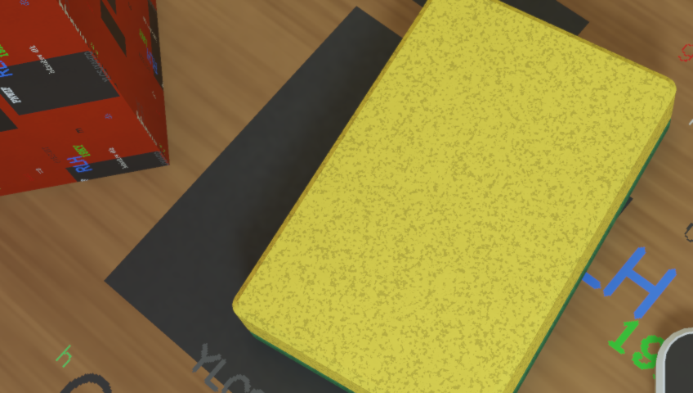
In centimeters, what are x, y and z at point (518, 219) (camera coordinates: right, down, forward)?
(4.4, 0.6, 33.8)

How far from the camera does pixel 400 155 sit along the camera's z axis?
0.350m

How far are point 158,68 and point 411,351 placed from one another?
124 millimetres

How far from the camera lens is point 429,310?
333mm

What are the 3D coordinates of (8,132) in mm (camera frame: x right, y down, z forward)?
(-90, -17, 354)

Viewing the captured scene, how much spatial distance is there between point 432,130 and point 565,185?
0.038 metres

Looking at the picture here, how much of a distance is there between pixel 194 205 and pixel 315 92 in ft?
0.158

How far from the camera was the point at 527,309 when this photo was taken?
1.080ft

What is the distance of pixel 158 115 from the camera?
0.383 meters

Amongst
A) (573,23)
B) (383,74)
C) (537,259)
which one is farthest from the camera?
(573,23)

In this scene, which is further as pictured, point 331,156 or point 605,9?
point 605,9

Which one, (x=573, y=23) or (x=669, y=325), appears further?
(x=573, y=23)

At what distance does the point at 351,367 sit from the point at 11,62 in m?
0.112

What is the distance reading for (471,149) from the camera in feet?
1.140

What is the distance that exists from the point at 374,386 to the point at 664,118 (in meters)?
0.105

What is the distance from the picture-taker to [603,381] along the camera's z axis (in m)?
0.345

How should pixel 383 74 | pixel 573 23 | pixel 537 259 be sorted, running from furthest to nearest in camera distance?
1. pixel 573 23
2. pixel 383 74
3. pixel 537 259

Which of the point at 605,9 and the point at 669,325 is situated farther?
the point at 605,9

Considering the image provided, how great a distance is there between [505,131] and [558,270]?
0.134 ft

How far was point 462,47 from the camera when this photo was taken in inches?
14.14

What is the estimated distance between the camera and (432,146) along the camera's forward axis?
13.76 inches

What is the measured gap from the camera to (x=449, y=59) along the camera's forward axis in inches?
14.10

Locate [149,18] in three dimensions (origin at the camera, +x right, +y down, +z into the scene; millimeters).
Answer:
(-59, -53, 393)
